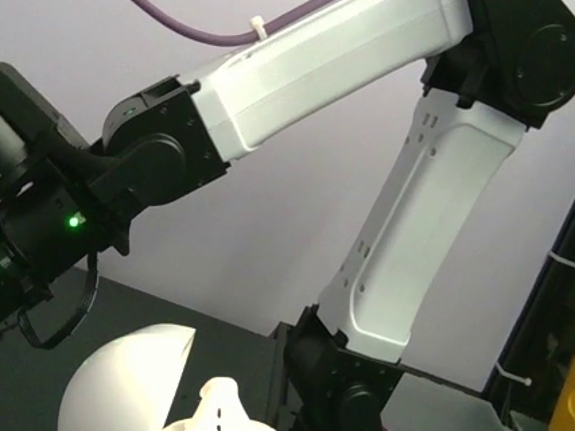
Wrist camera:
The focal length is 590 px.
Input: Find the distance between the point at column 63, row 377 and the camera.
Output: approx. 20.5 inches
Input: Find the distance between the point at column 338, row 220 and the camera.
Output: approx. 29.5 inches
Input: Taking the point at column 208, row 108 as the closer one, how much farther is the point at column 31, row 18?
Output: approx. 14.6 inches
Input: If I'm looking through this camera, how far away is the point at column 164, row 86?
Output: approx. 13.7 inches
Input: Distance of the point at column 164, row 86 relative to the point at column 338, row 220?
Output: approx. 17.0 inches
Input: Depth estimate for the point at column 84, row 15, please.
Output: approx. 27.5 inches
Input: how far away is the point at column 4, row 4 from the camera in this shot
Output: approx. 27.5 inches
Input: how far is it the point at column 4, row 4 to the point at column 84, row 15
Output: approx. 4.2 inches
